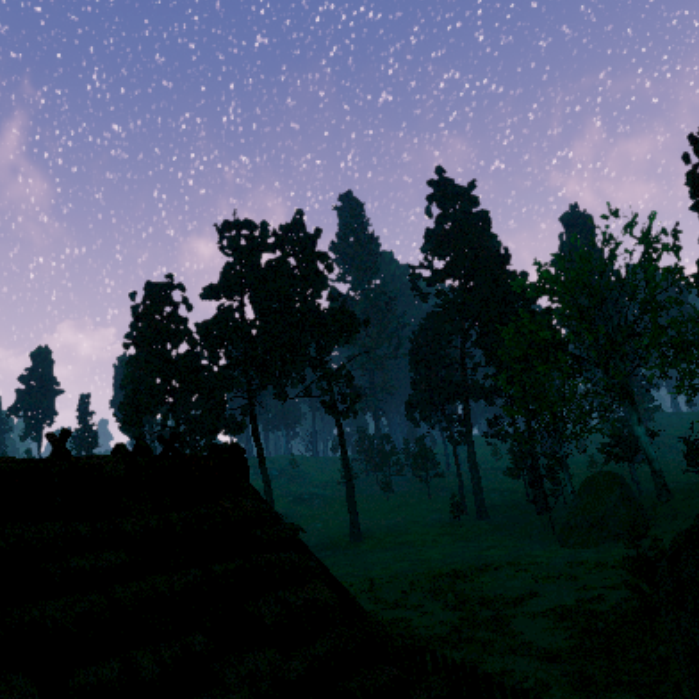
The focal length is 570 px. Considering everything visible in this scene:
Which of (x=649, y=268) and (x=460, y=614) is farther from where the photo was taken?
(x=649, y=268)

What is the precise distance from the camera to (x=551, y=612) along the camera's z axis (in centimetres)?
2369

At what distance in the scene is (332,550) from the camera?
56680mm

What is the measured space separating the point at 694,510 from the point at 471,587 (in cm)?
1819

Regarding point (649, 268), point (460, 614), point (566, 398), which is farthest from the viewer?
point (566, 398)

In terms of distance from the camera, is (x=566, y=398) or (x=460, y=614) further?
(x=566, y=398)

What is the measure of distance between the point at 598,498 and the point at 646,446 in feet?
19.2

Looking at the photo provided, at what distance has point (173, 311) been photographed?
2390 inches

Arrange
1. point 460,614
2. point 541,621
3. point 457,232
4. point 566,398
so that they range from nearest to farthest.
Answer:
point 541,621 → point 460,614 → point 566,398 → point 457,232

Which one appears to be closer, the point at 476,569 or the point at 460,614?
the point at 460,614

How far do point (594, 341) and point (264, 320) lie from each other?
3215 centimetres

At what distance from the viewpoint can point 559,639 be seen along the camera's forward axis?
64.8ft

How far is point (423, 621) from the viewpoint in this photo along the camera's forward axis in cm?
2540

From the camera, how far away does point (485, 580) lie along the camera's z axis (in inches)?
1299

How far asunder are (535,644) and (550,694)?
5.11 m

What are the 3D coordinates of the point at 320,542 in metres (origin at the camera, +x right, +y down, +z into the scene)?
(-3.33, 20.92, 61.30)

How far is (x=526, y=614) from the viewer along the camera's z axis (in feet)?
79.7

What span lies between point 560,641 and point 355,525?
40.8 metres

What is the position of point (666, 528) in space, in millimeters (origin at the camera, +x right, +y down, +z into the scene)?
(21152, 12019, 38798)

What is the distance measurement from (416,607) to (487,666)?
1165 cm

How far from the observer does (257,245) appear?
60952mm

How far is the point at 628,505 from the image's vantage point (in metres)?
42.1

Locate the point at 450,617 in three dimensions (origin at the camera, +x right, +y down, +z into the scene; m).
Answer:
(4.46, 12.04, 25.54)
